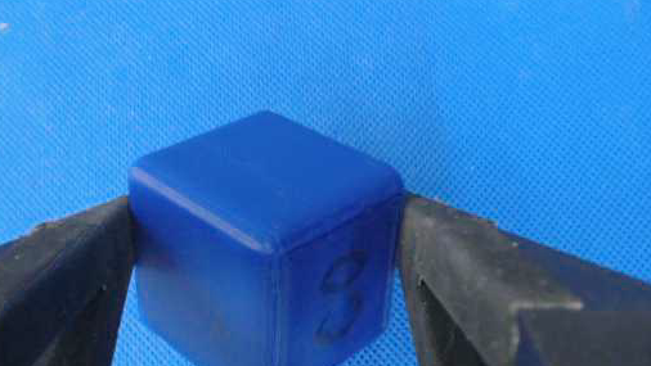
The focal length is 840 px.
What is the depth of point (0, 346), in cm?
9.0
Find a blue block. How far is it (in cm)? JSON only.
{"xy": [265, 270], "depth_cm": 12.7}
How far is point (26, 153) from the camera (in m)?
0.214
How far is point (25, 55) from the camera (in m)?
0.221
